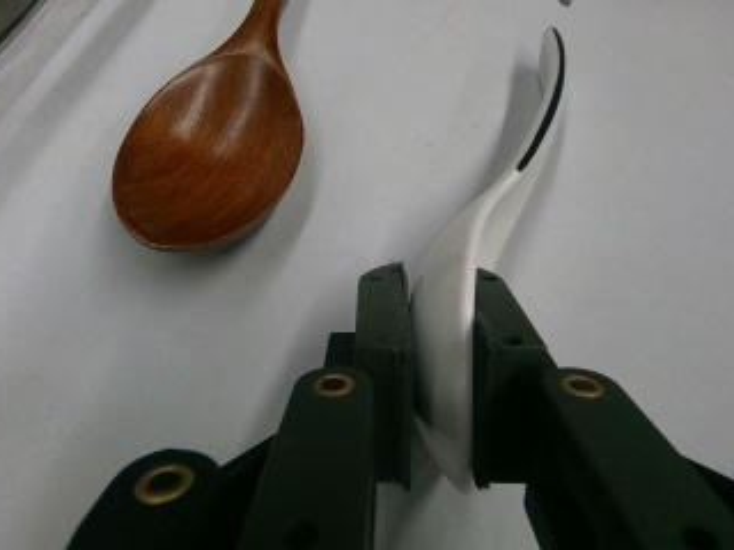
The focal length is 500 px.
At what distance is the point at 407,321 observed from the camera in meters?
0.083

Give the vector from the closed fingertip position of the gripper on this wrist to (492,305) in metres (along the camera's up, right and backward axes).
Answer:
(0.002, 0.008, 0.027)

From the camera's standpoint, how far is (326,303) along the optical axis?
0.404 feet

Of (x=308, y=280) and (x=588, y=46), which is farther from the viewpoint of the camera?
(x=588, y=46)

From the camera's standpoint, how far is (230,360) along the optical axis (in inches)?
4.55

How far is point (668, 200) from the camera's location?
14.4cm

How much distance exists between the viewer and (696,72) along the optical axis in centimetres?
16.7

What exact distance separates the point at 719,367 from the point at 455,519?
0.257 ft

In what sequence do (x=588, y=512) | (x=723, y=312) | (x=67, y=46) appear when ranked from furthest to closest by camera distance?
(x=67, y=46) → (x=723, y=312) → (x=588, y=512)

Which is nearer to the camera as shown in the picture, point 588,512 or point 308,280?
point 588,512

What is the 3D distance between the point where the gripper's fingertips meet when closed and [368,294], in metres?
0.027

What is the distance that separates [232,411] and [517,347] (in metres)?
0.067

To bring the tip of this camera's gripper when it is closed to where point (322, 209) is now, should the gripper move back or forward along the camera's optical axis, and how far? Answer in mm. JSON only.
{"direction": "forward", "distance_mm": 21}

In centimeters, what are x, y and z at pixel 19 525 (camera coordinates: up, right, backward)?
(-5.0, -6.8, -10.0)

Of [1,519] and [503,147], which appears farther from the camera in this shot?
[503,147]

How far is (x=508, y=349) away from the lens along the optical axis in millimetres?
72

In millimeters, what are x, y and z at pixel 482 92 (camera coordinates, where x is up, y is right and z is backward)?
(57, 37, -155)

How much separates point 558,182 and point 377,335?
0.092m

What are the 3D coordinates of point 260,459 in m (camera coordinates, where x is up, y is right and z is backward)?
(-0.025, -0.014, -0.067)

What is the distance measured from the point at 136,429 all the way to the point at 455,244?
3.08 inches

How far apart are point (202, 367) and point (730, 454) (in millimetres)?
125

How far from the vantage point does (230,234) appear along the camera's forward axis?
0.367ft

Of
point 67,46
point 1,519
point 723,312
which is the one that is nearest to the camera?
point 1,519

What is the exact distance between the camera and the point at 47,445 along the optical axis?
4.17 inches

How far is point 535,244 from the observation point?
0.134 m

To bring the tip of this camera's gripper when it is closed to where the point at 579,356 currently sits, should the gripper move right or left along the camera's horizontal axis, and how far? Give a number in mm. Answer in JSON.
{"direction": "right", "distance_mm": 39}
